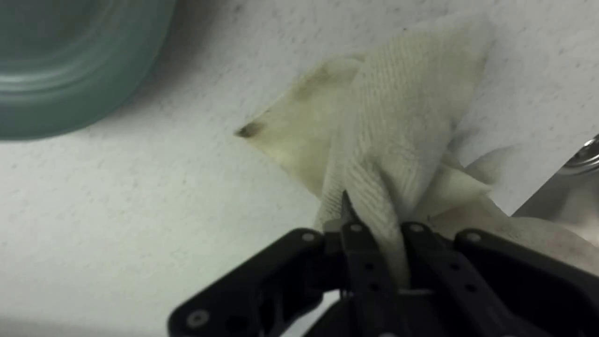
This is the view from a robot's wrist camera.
1. Is the point at column 549, row 109 farther from the camera than the point at column 251, row 25, or is it the other way around?
Options: the point at column 251, row 25 | the point at column 549, row 109
the point at column 549, row 109
2. Let me know the depth of the point at column 32, row 212.
Options: 54.1 cm | 28.9 cm | 101.1 cm | 189.1 cm
28.9 cm
3. Which sits closer to the camera, the point at column 117, row 66 or the point at column 422, row 47, in this frame?
Options: the point at column 422, row 47 | the point at column 117, row 66
the point at column 422, row 47
4. please estimate depth for the point at column 176, row 137
Options: 17.0 cm | 24.0 cm
24.0 cm
